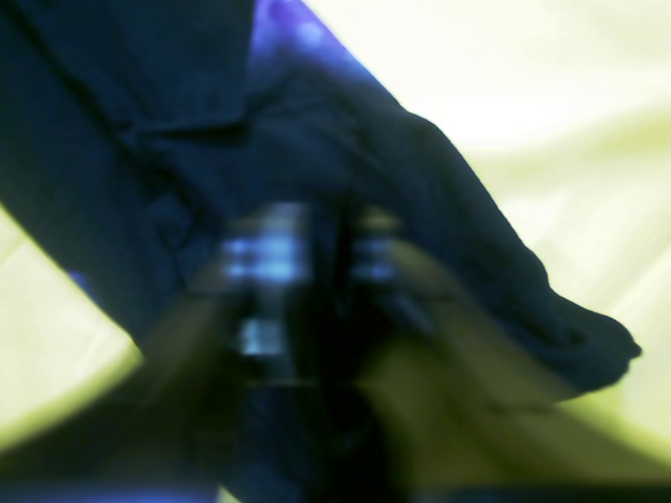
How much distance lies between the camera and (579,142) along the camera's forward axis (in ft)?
0.768

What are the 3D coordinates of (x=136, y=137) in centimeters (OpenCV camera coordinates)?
(-9.3, -5.3, 19.5)

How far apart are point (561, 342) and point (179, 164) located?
19.7 centimetres

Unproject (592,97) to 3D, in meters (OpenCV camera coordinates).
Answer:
(0.138, -0.083, 0.234)

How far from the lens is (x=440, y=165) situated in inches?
7.88

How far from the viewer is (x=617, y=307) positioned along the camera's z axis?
23.7 centimetres

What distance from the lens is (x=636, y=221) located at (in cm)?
23.7

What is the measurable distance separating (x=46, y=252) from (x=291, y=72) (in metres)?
0.150

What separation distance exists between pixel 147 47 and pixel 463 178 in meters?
0.162

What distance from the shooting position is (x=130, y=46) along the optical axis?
0.198 metres

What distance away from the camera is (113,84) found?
0.196 m

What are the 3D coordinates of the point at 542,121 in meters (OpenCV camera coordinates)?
(0.111, -0.070, 0.233)

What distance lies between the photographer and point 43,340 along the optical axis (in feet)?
0.724

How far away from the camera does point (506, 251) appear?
20.2cm

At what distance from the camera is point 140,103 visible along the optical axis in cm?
19.6

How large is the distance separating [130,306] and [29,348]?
0.074m

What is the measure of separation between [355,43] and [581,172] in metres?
0.139

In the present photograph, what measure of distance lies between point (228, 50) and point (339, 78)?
5.4 cm
